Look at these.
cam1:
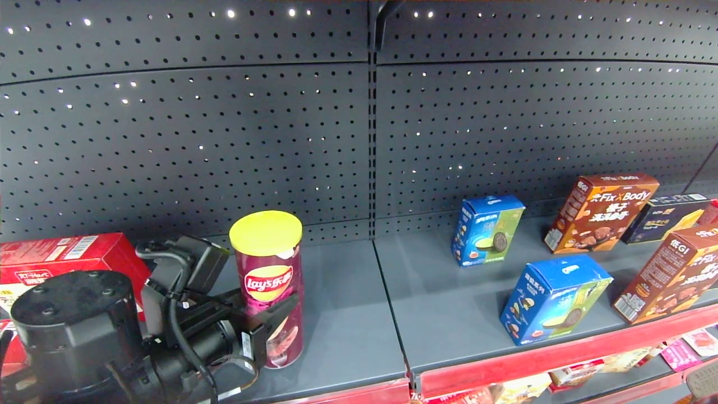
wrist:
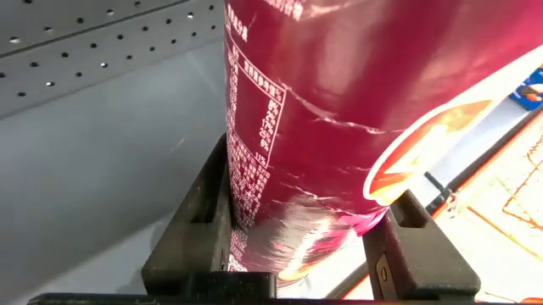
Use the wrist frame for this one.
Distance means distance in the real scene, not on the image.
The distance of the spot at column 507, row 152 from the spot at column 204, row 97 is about 34.4 centimetres.
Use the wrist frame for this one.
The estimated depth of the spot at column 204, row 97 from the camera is 28.7 centimetres.
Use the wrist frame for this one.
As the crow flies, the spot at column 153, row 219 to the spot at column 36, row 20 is 18.2 centimetres.
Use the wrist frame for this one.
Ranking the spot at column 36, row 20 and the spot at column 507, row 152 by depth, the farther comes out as the spot at column 507, row 152.
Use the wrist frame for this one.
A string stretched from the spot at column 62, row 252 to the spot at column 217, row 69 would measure 21.8 centimetres.
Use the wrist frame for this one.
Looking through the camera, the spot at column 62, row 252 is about 20.1 centimetres away.
